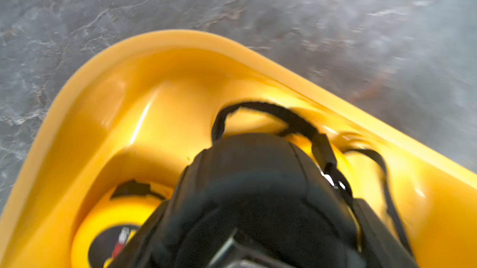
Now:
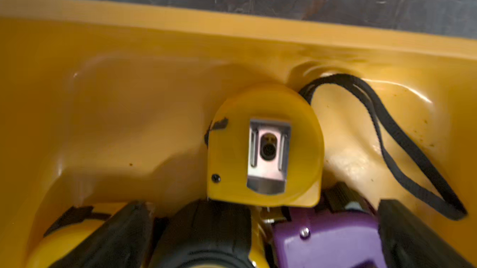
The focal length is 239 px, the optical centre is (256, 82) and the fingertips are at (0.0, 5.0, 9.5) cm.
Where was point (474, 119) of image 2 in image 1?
[448, 218]
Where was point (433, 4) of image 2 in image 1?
[443, 123]
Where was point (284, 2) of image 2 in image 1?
[351, 80]
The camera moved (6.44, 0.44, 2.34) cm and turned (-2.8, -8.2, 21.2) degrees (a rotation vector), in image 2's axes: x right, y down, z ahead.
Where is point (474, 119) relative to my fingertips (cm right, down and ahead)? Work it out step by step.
Match in image 1: (448, 218)
Lens distortion: small
Corrected for the turn = (448, 218) rotated by (2.8, 8.2, -21.2) degrees = (548, 128)
Parallax in x = 548 - 474 = 74 px
Pixels from centre = 548 - 256 = 292 px
Depth = (focal length * move right - pixels from centre * move ahead) / parallax = (239 * 6.44 - 292 * 2.34) / 74 = (1539.16 - 683.28) / 74 = 855.88 / 74 = 11.6 cm
Right of the camera = (x - centre x) * depth / focal length = (474 - 256) * 11.6 / 239 = 10.6 cm
Down from the camera = (y - centre y) * depth / focal length = (119 - 82) * 11.6 / 239 = 1.8 cm
From the fingertips = (right, down, depth) - fingertips = (10.6, 1.8, 11.6) - (0.0, 5.0, 9.5) = (10.6, -3.2, 2.1) cm
Would the fingertips close on that exact spot? no
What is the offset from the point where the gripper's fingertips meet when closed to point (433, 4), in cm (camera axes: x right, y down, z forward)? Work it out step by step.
Match in image 1: (443, 123)
Lens distortion: small
Corrected for the turn = (443, 123) rotated by (2.8, 8.2, -21.2) degrees = (505, 29)
Parallax in x = 505 - 433 = 72 px
Pixels from centre = 505 - 256 = 249 px
Depth = (focal length * move right - pixels from centre * move ahead) / parallax = (239 * 6.44 - 249 * 2.34) / 72 = (1539.16 - 582.66) / 72 = 956.5 / 72 = 13.3 cm
Right of the camera ~ 9.9 cm
Down from the camera ~ -4.1 cm
From the fingertips = (right, down, depth) - fingertips = (9.9, -4.1, 13.3) - (0.0, 5.0, 9.5) = (9.9, -9.1, 3.8) cm
Would the fingertips close on that exact spot? no
